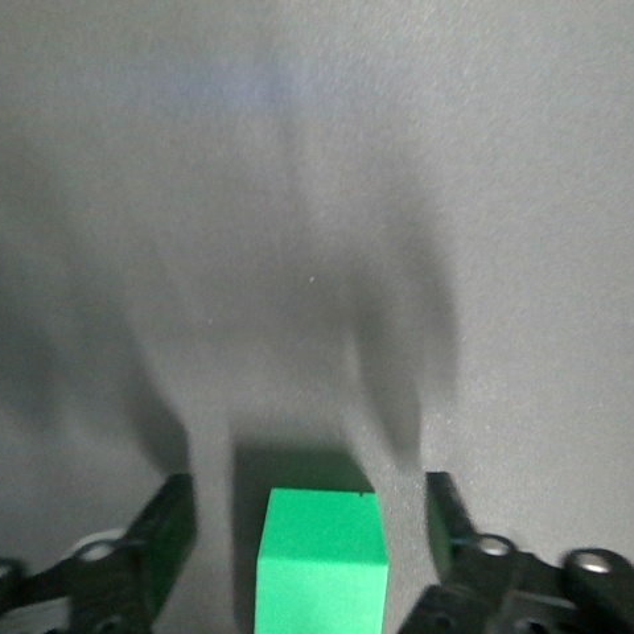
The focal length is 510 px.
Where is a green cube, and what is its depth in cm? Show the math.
Location: (322, 564)
Edges: (257, 560), (388, 565)
Size in pixels = √((388 − 257)² + (565 − 560)²) = 131 px
Real size ≈ 3.5 cm
Depth = focal length × real size ÷ size in pixels = 510 × 3.5 ÷ 131 = 13.6 cm
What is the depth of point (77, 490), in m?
0.163
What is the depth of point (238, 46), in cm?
13.3
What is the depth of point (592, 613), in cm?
9.1
